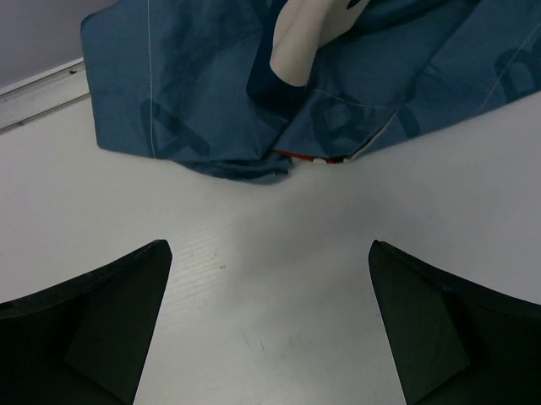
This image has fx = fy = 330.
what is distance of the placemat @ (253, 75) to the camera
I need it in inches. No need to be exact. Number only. 8
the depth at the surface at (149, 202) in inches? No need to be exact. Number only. 10
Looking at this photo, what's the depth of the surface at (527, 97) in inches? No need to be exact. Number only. 10
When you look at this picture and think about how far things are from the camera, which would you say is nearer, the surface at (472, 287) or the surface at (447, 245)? surface at (472, 287)
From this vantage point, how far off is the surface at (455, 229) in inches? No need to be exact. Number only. 9
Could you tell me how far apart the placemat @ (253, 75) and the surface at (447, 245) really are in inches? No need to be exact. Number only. 7
